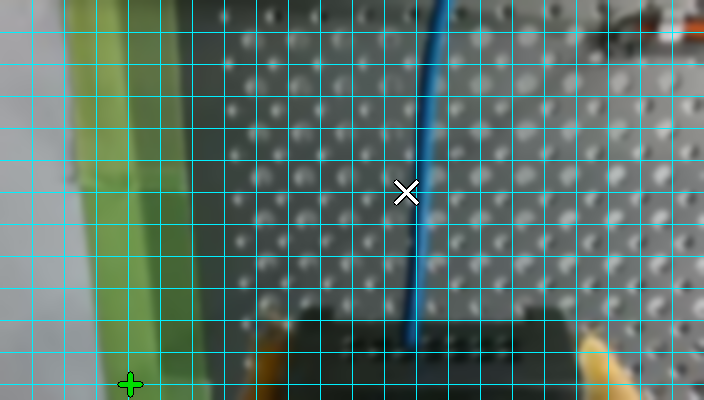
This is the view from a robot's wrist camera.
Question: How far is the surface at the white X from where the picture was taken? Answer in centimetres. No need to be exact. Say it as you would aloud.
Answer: Thirty-eight centimetres

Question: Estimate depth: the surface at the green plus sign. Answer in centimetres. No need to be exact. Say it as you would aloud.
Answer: Forty-two centimetres

